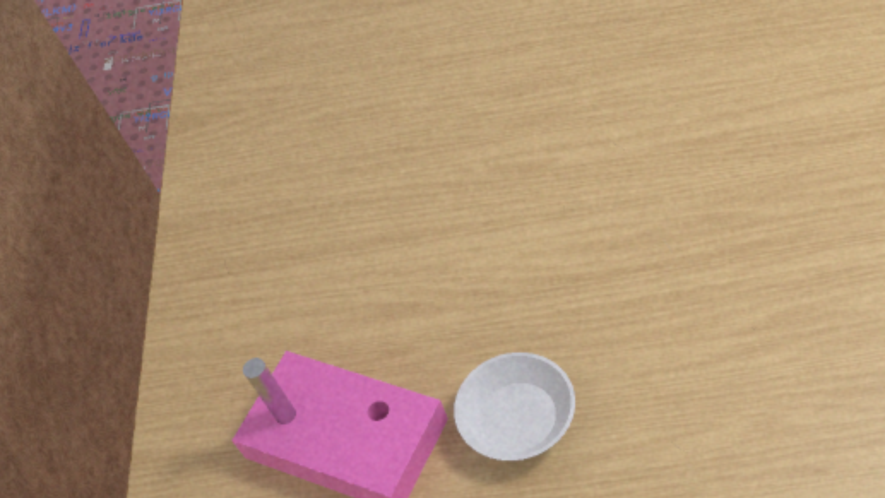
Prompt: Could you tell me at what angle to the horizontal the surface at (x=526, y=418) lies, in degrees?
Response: 0 degrees

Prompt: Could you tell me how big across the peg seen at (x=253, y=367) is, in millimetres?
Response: 15 mm

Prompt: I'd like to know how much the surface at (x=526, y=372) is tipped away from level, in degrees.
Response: 52 degrees

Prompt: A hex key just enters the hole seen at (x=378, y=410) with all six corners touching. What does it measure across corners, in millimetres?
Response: 16 mm

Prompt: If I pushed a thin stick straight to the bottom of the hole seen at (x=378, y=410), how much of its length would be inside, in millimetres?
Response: 18 mm

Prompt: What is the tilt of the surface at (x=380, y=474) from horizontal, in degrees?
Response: 0 degrees

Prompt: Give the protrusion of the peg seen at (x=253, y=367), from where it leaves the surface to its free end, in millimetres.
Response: 67 mm

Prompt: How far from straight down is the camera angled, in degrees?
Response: 39 degrees

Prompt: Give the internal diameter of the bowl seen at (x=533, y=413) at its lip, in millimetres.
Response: 80 mm

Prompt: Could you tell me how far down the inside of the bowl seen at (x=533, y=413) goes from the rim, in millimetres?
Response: 17 mm

